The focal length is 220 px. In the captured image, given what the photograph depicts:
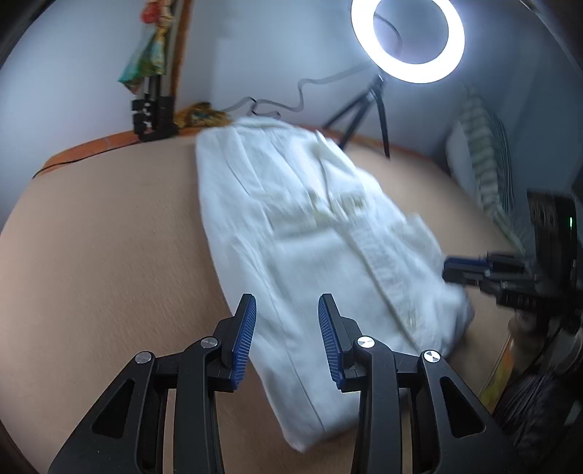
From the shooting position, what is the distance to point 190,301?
16.1 cm

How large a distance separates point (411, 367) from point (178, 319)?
0.504ft

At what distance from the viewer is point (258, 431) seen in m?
0.109

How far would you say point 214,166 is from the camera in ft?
0.817

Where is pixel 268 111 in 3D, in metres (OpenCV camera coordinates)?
(-0.043, -0.293, 0.441)

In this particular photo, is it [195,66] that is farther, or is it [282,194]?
[195,66]

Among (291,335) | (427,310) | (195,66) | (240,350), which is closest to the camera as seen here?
(240,350)

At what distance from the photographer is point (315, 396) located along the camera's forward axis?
10.8cm

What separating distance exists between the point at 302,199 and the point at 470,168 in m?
0.814

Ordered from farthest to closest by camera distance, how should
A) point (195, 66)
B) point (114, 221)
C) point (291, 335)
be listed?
point (195, 66) → point (114, 221) → point (291, 335)

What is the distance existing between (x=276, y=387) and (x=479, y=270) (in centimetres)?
20.7

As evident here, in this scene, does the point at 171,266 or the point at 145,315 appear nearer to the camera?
the point at 145,315

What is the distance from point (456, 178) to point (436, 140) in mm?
175

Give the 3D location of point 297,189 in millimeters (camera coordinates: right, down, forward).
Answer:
(11, -60, 249)

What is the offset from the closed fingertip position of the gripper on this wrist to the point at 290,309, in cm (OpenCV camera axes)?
(0.2, 1.3, 2.6)

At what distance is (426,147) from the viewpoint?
2.324 ft

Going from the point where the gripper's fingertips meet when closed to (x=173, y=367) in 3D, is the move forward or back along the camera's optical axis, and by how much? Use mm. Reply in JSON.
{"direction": "back", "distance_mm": 66}

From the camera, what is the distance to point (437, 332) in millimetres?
151

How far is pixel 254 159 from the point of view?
0.985ft

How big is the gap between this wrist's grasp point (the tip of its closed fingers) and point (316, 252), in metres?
0.073

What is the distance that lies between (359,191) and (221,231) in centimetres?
18.7

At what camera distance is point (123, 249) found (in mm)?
177

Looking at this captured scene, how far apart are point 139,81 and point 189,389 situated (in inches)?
16.12

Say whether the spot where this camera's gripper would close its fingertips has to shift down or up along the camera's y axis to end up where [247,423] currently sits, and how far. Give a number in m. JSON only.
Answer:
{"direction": "down", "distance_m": 0.085}

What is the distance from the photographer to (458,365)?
15.4 centimetres

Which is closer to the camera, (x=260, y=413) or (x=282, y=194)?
(x=260, y=413)

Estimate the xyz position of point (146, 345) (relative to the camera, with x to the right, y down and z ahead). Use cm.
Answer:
(-10.3, 7.5, 12.7)
